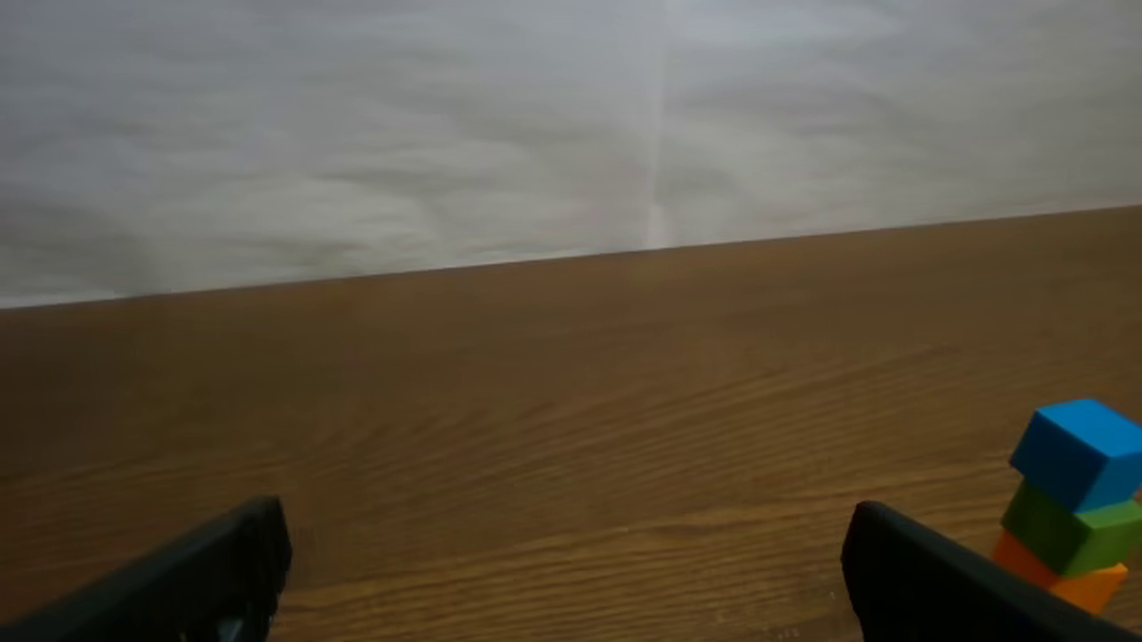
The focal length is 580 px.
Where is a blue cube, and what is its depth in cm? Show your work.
Position in the image: (1076, 457)
Endpoints: (1057, 500), (1111, 410)
Apparent size = √((1111 - 1057)² + (500 - 410)²) = 105 px
True size ≈ 4.0 cm
Depth = focal length × true size / apparent size = 580 × 4.0 / 105 = 22.1 cm
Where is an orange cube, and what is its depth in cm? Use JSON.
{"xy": [1089, 589], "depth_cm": 22.0}
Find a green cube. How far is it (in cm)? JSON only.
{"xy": [1080, 543], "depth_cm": 20.6}
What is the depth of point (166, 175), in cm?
53.1
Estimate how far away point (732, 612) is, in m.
0.274
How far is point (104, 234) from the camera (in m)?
0.544
